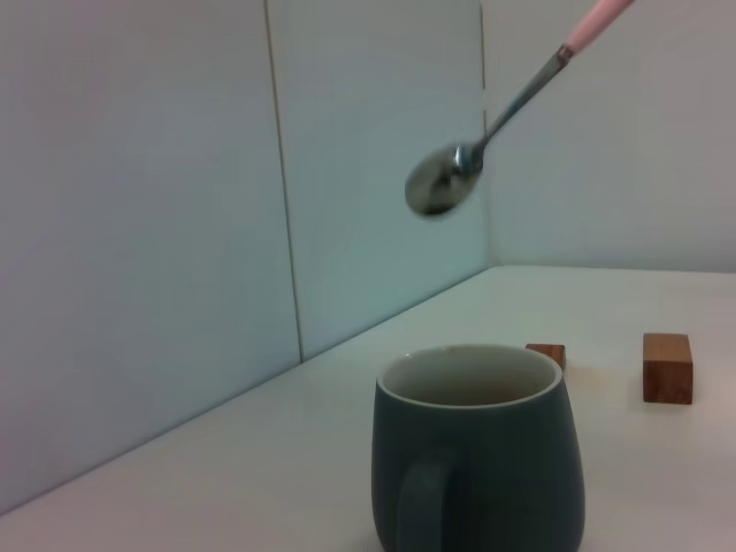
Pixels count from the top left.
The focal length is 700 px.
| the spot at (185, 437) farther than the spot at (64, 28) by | 0.087m. |
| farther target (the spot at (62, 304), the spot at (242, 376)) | The spot at (242, 376). |
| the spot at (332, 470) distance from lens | 0.436m. |
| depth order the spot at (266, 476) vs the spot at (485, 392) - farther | The spot at (266, 476). |
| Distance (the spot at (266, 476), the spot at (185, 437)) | 0.093m. |
